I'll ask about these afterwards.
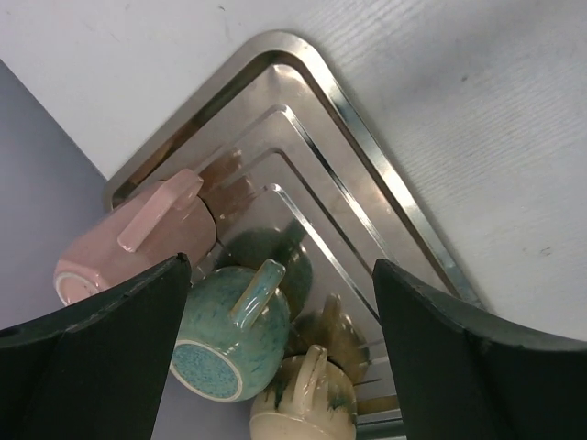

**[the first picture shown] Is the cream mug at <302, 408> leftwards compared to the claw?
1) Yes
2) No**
2

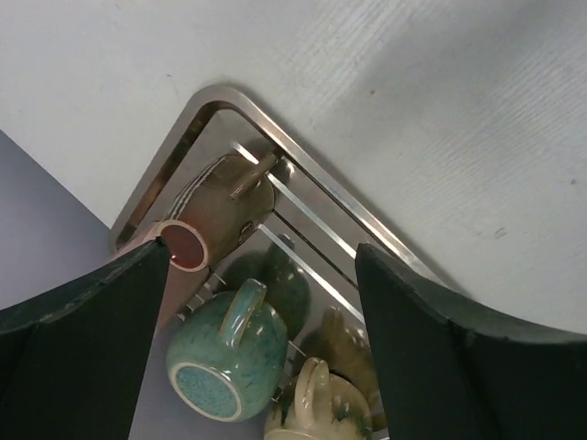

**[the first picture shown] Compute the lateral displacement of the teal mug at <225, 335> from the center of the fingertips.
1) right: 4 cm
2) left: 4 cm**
2

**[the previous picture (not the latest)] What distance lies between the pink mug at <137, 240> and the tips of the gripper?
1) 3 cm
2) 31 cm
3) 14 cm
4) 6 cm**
3

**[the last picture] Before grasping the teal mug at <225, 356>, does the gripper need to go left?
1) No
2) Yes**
2

